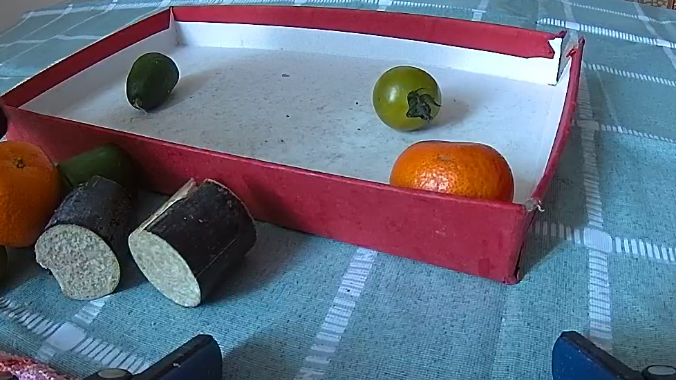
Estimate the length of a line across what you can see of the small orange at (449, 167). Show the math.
Real span ≈ 4.3 cm
Opposite edges: (395, 161), (511, 174)
Apparent span = √((511 - 395)² + (174 - 161)²) = 117 px
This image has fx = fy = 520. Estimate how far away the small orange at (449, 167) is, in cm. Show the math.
Depth = focal length · real span / apparent span = 520 · 4.3 / 117 = 19.1 cm
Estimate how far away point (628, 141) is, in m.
0.266
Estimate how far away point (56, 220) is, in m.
0.157
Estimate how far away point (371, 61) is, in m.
0.337
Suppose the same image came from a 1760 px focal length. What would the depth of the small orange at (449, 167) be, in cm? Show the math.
Depth = focal length · real span / apparent span = 1760 · 4.3 / 117 = 64.7 cm
